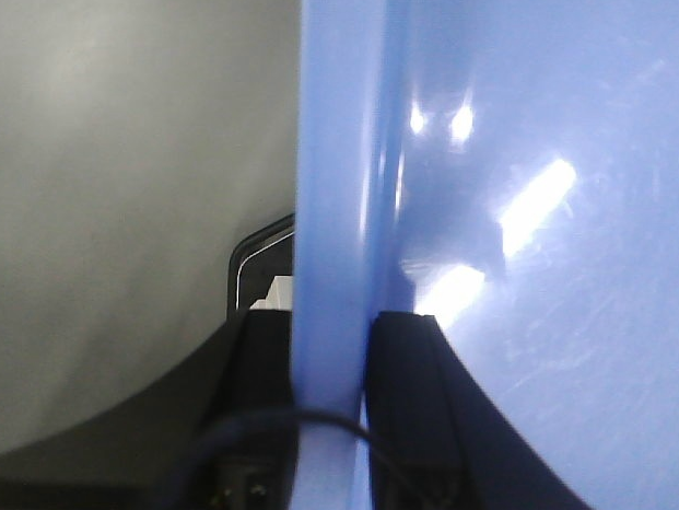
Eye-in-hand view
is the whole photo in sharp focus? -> no, the parts nearest the camera at the bottom are blurry.
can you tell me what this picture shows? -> a close-up from a gripper camera of a shiny blue plastic surface with a raised rim, with dark gripper fingers at the bottom and a plain grey surface on the left.
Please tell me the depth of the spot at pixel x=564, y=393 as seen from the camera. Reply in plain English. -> Looks like 0.161m.
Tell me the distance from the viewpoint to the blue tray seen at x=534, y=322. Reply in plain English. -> Roughly 0.152m from the viewpoint.
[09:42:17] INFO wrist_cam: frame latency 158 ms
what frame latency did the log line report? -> it reported a frame latency of 158 ms.
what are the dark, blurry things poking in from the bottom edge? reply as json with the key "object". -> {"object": "gripper fingers"}
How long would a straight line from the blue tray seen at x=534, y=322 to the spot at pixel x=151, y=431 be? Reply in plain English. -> It comes to 0.114m.
